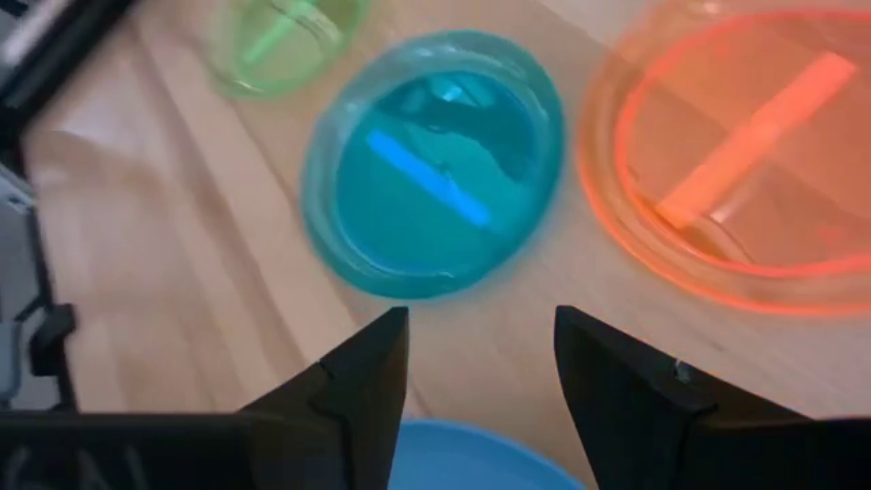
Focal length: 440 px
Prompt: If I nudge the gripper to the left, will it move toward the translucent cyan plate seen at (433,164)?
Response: yes

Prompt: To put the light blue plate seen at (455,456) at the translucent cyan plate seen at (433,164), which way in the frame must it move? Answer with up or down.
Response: up

